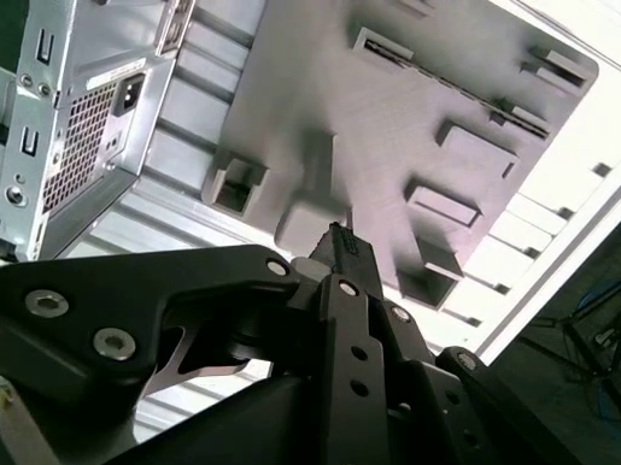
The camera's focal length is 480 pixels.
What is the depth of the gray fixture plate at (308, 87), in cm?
34.3
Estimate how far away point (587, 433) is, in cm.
164.7
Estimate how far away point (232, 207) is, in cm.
33.9
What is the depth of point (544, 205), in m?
0.371
